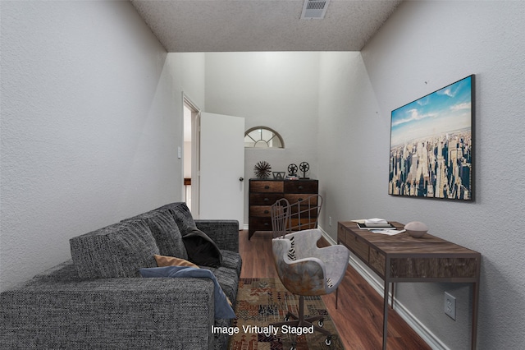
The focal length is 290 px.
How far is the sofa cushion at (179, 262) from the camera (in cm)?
160.3
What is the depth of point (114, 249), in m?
1.311
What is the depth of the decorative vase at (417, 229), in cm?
179.0
